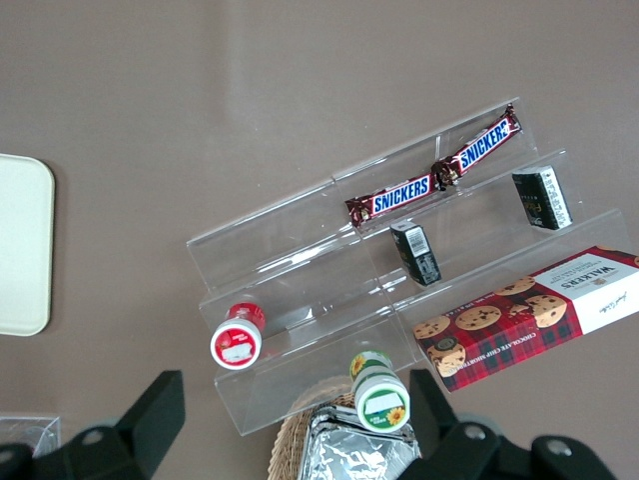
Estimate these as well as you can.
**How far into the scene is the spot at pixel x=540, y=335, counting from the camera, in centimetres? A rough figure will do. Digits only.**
37

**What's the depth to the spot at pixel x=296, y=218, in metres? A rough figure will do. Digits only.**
0.58

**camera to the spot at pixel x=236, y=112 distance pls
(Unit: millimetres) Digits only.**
557

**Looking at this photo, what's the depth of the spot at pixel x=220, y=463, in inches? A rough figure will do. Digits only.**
25

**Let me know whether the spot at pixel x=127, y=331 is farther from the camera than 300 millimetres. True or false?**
true

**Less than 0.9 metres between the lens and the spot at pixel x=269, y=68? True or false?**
true

